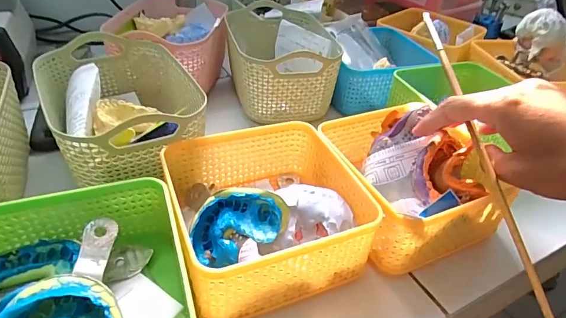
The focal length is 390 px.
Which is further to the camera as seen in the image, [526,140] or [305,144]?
[305,144]

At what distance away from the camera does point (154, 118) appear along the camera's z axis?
0.960ft

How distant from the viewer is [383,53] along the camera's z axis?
54.9 cm

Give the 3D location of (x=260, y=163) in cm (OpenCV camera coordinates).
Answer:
(-2.1, 0.4, 35.8)

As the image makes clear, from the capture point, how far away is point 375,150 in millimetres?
363

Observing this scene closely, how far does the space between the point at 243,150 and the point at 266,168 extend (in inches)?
1.29

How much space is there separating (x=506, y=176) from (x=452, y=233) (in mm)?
59

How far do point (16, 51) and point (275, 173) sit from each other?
0.313 meters

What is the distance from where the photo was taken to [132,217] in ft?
0.956

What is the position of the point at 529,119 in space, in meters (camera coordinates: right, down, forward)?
(0.153, -0.025, 0.241)

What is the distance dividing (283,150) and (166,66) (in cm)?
15.5

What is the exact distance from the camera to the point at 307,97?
17.09 inches

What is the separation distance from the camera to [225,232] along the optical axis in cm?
27.2

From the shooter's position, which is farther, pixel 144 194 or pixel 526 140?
pixel 144 194

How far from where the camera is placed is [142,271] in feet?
0.897

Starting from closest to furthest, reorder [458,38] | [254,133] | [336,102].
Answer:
1. [254,133]
2. [336,102]
3. [458,38]

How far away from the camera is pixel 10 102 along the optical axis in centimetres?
33.3

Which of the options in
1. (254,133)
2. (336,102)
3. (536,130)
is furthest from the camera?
(336,102)

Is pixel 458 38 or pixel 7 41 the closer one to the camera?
pixel 7 41

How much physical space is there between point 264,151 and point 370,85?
0.586 ft

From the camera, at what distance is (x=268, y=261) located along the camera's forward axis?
0.235 metres

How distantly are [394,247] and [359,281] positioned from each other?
3.7cm

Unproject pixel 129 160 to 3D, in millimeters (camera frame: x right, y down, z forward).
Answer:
(-116, 1, 300)
